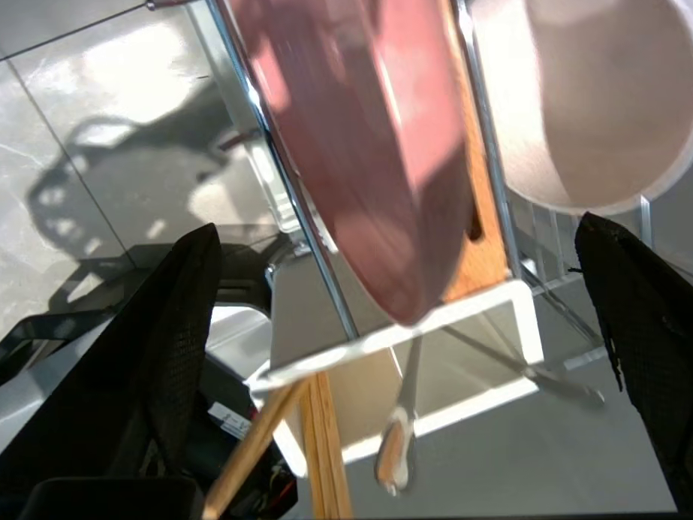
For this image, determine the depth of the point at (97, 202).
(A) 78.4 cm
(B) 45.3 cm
(A)
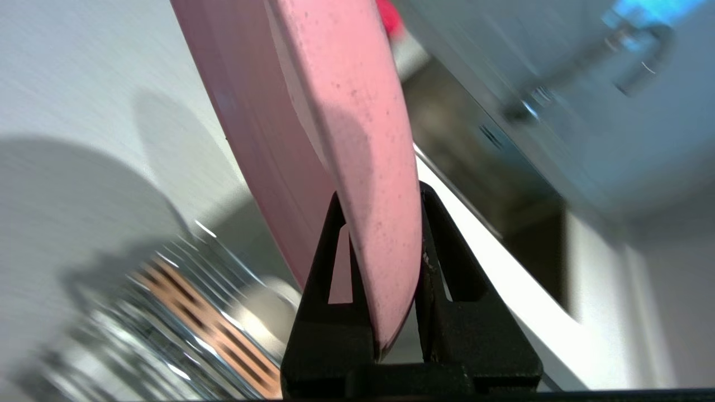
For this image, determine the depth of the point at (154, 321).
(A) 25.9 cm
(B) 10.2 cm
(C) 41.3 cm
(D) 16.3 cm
(A)
